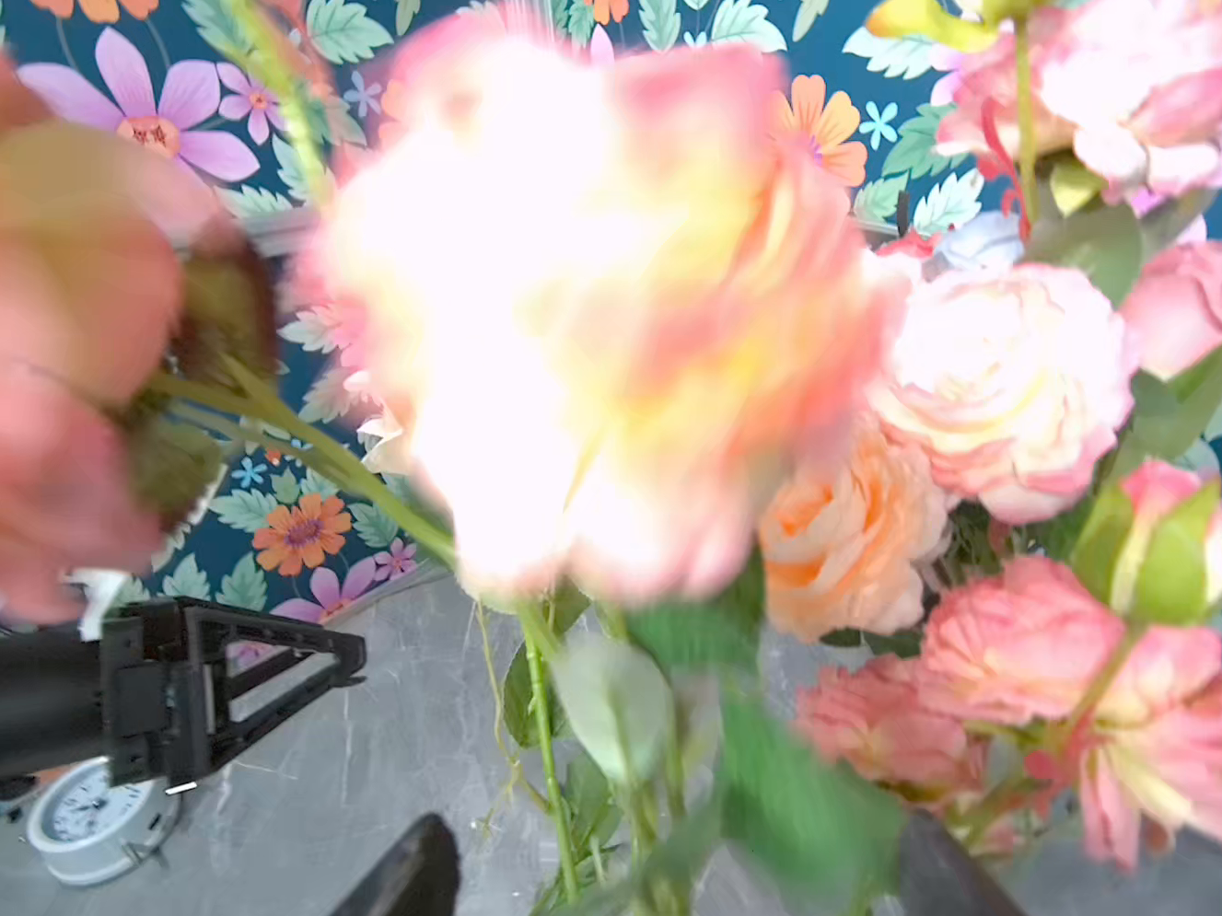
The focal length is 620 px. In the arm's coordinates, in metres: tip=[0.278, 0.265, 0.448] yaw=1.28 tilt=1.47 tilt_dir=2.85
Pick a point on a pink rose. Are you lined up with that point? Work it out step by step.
Pink rose: at (1001, 388)
Spot straight below the gripper: below the picture
Offset right in the picture ≈ 0.096 m
Offset up in the picture ≈ 0.111 m
Picture right, in the arm's axes = (cos(yaw), sin(yaw)) = (cos(1.28), sin(1.28)) = (0.287, 0.958)
Picture up, in the arm's axes = (-sin(yaw), cos(yaw)) = (-0.958, 0.287)
Move = offset right × picture right + offset up × picture up = 0.096 × (0.287, 0.958) + 0.111 × (-0.958, 0.287) = (-0.079, 0.124) m
Goal = tip + move = (0.278, 0.265) + (-0.079, 0.124) = (0.199, 0.389) m
Length of the move = √((-0.079)² + 0.124²) = 0.147 m
Lined up (within 0.02 m)? 0.147 ≥ 0.02, so no
